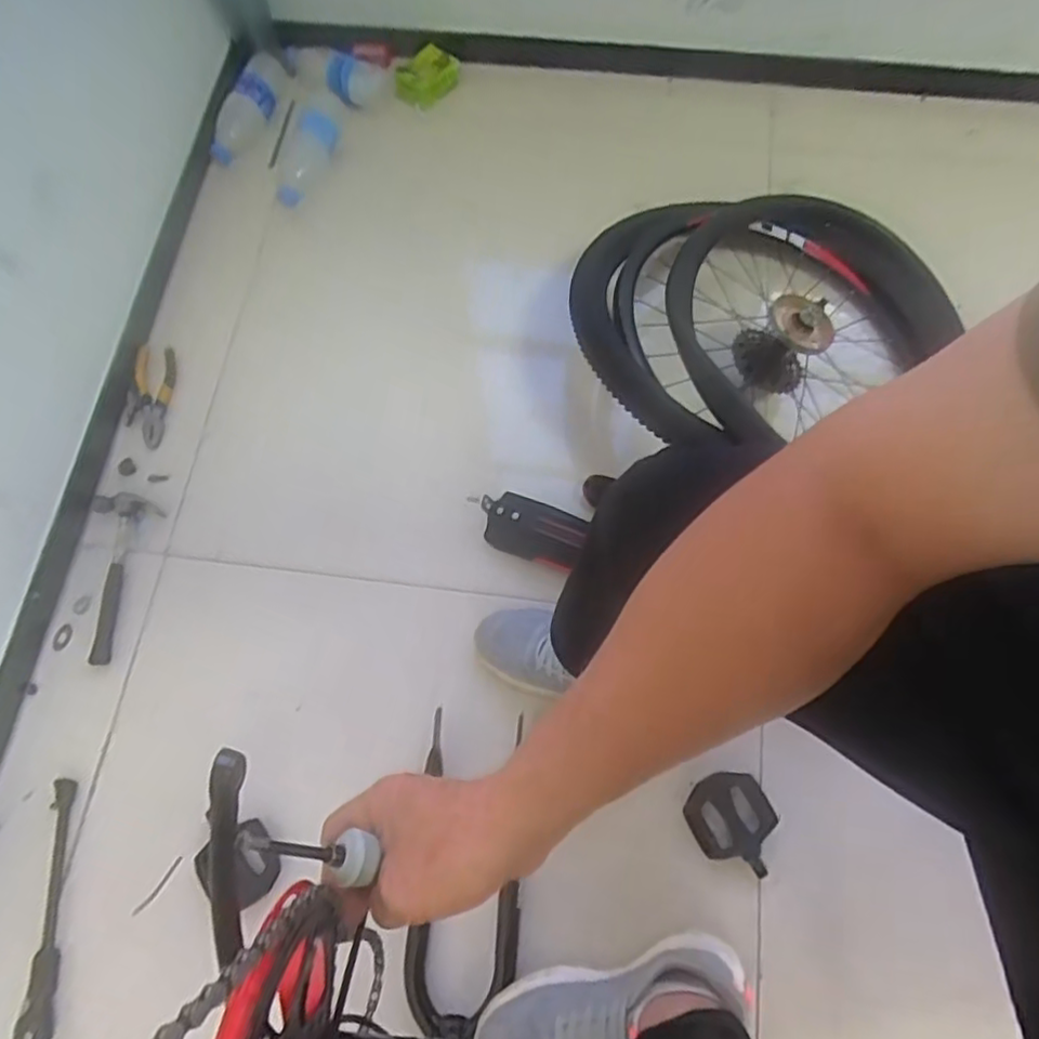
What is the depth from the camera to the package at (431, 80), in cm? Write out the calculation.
Edge pixels: (398, 97), (454, 57)
Physical span parallel to the image plane: about 10.5 cm
Apparent span = sqrt((454 - 398)^2 + (97 - 57)^2) = 69 px
Focal length: about 690 px
Depth = focal length * physical span / apparent span = 690 * 10.5 / 69 = 105.0 cm
